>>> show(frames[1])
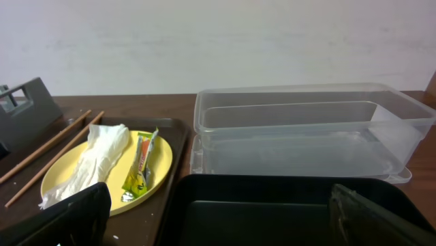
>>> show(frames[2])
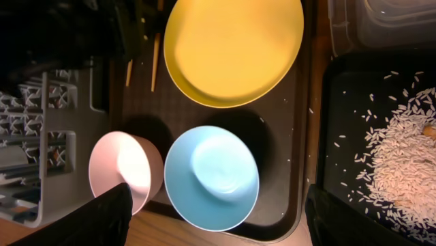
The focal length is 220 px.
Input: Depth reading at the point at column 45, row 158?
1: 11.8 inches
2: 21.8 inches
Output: 1
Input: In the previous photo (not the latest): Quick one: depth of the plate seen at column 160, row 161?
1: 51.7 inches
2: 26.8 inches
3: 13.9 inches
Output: 3
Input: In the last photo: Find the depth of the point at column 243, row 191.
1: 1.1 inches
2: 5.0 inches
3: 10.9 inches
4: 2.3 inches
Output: 3
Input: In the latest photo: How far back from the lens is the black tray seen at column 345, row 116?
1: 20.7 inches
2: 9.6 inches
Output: 2
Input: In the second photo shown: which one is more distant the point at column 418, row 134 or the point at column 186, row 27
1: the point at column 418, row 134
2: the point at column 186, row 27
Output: 2
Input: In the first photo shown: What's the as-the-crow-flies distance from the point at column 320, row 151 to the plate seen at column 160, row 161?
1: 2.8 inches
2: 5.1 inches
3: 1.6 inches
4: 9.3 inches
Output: 4
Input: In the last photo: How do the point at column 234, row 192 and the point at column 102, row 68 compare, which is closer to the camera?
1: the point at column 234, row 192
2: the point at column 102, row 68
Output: 1
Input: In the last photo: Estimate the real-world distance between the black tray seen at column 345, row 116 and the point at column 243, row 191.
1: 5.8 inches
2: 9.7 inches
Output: 1
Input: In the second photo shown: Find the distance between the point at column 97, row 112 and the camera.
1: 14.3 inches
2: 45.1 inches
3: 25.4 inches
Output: 1
